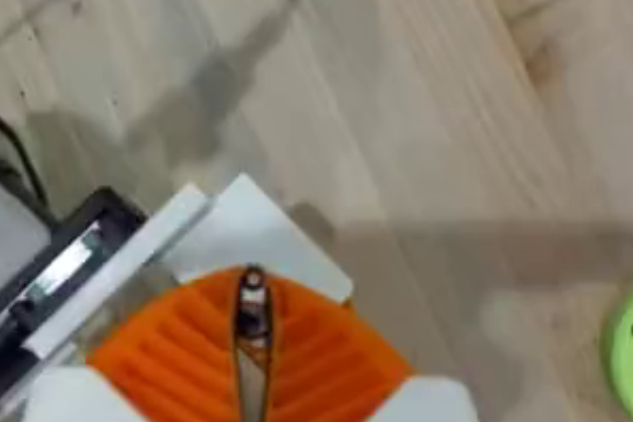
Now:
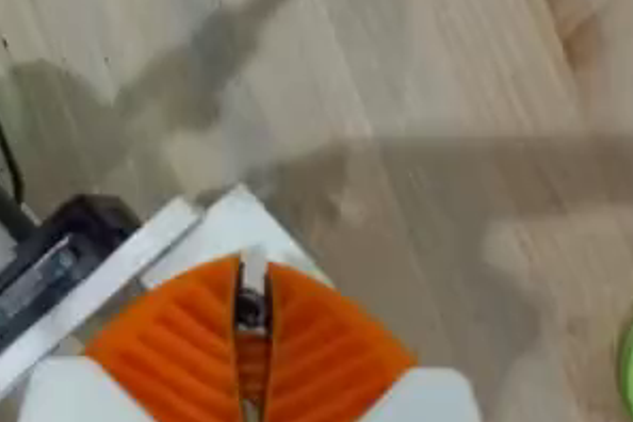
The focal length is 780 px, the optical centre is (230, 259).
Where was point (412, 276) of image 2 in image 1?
[404, 283]
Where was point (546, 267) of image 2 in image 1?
[527, 267]
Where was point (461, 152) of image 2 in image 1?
[441, 167]
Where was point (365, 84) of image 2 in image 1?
[350, 111]
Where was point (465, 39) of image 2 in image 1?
[437, 66]
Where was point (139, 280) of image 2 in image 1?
[156, 259]
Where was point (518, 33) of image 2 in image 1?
[484, 57]
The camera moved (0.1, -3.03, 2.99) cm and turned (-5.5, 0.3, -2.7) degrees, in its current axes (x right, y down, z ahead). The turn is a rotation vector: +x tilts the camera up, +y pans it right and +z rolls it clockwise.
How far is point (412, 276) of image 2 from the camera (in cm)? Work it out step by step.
Same point in image 1: (404, 283)
Lens distortion: small
Corrected for the turn = (404, 283) rotated by (5.5, -0.3, 2.7) degrees = (400, 216)
Disparity in y = 216 - 276 = -60 px
Pixels from centre = 216 - 259 = -43 px
Depth = (focal length * move down - pixels from centre * move ahead) / disparity = (780 * (-3.03) - (-43) * 2.99) / (-60) = (-2363.4 - (-128.57)) / (-60) = -2234.83 / (-60) = 37.2 cm
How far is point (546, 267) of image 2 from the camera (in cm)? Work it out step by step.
Same point in image 1: (527, 267)
Lens distortion: small
Corrected for the turn = (527, 267) rotated by (5.5, -0.3, 2.7) degrees = (524, 206)
Disparity in y = 206 - 267 = -61 px
Pixels from centre = 206 - 259 = -53 px
Depth = (focal length * move down - pixels from centre * move ahead) / disparity = (780 * (-3.03) - (-53) * 2.99) / (-61) = (-2363.4 - (-158.47)) / (-61) = -2204.93 / (-61) = 36.1 cm
